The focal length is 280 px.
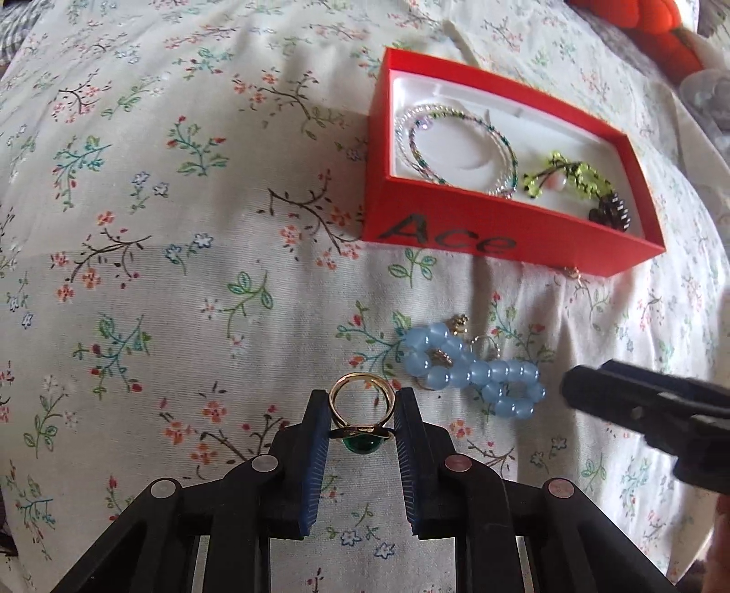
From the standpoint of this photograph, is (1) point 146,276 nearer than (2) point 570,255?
Yes

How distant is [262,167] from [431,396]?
147 mm

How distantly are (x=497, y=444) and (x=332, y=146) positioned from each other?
188 mm

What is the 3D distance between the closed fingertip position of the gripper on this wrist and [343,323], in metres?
0.039

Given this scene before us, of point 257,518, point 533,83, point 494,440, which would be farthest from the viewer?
point 533,83

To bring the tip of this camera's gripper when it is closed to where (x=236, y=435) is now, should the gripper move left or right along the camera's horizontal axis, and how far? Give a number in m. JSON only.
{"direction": "left", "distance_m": 0.057}

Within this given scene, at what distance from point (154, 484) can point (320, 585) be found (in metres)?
0.104

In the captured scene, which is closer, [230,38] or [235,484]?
[235,484]

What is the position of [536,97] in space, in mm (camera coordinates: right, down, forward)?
(105, -128, 156)

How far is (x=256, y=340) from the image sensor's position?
0.146 metres

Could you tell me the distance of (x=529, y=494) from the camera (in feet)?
0.224

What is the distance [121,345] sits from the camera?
4.92 inches

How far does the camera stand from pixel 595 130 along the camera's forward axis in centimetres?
16.6

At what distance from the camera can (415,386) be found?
157 mm

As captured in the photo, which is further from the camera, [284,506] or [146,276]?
[146,276]

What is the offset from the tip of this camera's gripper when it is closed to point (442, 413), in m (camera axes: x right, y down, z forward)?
(0.038, 0.018, 0.026)

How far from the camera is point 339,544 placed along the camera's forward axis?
0.125 m

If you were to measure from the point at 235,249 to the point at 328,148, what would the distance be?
0.079m

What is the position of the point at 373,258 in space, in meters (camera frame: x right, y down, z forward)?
(0.004, -0.025, 0.168)

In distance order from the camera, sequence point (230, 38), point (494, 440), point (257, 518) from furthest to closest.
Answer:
point (230, 38), point (494, 440), point (257, 518)

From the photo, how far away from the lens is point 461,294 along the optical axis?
0.176 m

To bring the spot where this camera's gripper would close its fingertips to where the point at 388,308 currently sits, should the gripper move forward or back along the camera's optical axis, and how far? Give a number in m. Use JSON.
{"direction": "forward", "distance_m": 0.033}

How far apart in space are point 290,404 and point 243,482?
0.234 feet

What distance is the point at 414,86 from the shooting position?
15.5 centimetres

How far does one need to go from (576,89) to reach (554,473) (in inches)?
16.80

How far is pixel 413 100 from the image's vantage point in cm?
15.7

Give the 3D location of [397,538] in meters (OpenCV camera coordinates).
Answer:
(0.015, 0.110, 0.131)
